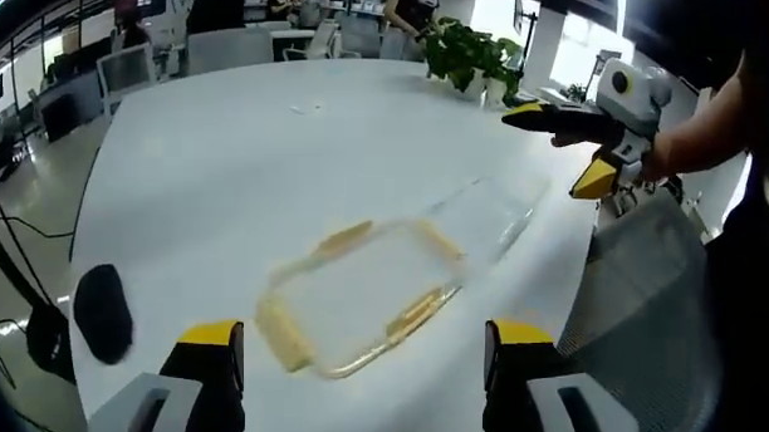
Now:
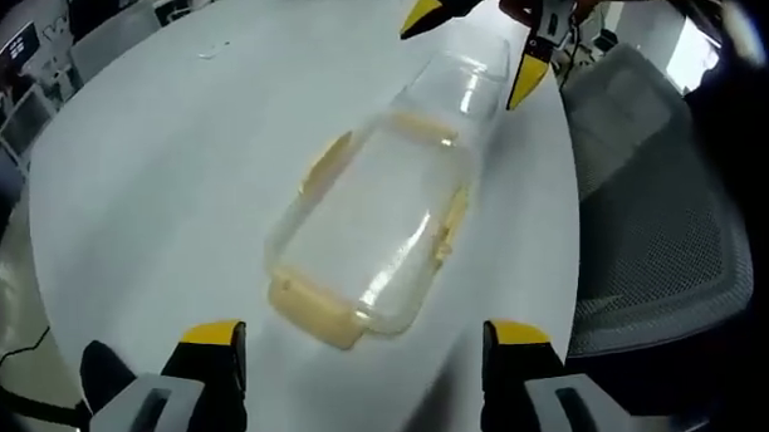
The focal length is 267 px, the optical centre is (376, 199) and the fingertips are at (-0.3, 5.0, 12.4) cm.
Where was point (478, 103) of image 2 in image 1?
[497, 235]
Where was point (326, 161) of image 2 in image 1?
[343, 236]
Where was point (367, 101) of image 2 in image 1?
[405, 202]
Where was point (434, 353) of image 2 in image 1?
[352, 405]
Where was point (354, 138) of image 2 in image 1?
[375, 228]
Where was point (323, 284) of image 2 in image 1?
[297, 321]
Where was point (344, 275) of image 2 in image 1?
[316, 322]
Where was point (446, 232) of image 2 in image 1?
[406, 325]
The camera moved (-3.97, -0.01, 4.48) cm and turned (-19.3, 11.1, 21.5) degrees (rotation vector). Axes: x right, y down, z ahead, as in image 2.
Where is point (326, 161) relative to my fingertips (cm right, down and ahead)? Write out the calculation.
In image 1: (343, 236)
Lens distortion: small
With the camera's turn undone = (343, 236) rotated by (19.3, -11.1, -21.5) degrees = (289, 167)
Parallax in x = 289 − 326 = -37 px
Pixels from centre = 289 − 376 = -87 px
Depth = (focal length × move right − pixels from centre × move ahead) / parallax = (267 × (-3.97) − (-87) × 4.48) / (-37) = (-1059.99 − (-389.76)) / (-37) = -670.23 / (-37) = 18.1 cm
Right of the camera = (x − centre x) × depth / focal length = (326 − 376) × 18.1 / 267 = -3.4 cm
Down from the camera = (y − centre y) × depth / focal length = (161 − 199) × 18.1 / 267 = -2.6 cm
Offset = (right, down, depth) − fingertips = (-3.4, -2.6, 18.1) − (-0.3, 5.0, 12.4) = (-3.1, -7.6, 5.7) cm
Would closing now pinch that exact spot? no
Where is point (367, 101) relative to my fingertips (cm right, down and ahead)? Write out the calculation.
In image 1: (405, 202)
Lens distortion: small
With the camera's turn undone = (405, 202) rotated by (19.3, -11.1, -21.5) degrees = (335, 109)
Parallax in x = 335 − 367 = -32 px
Pixels from centre = 335 − 376 = -41 px
Depth = (focal length × move right − pixels from centre × move ahead) / parallax = (267 × (-3.97) − (-41) × 4.48) / (-32) = (-1059.99 − (-183.68)) / (-32) = -876.31 / (-32) = 27.4 cm
Right of the camera ≈ -1.0 cm
Down from the camera ≈ -10.6 cm
Offset = (right, down, depth) − fingertips = (-1.0, -10.6, 27.4) − (-0.3, 5.0, 12.4) = (-0.7, -15.6, 15.0) cm
Would closing now pinch that exact spot? no
